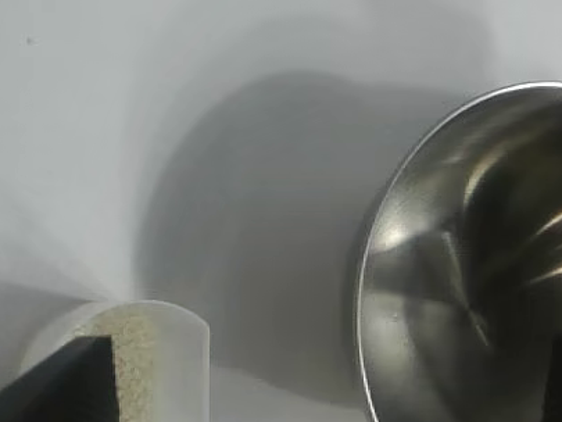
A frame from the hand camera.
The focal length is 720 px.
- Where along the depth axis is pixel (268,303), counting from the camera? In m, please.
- ~0.388 m.
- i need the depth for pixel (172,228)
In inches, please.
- ~14.6 in.
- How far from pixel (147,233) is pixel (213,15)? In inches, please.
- ~4.9 in.
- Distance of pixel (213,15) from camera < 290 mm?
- No.
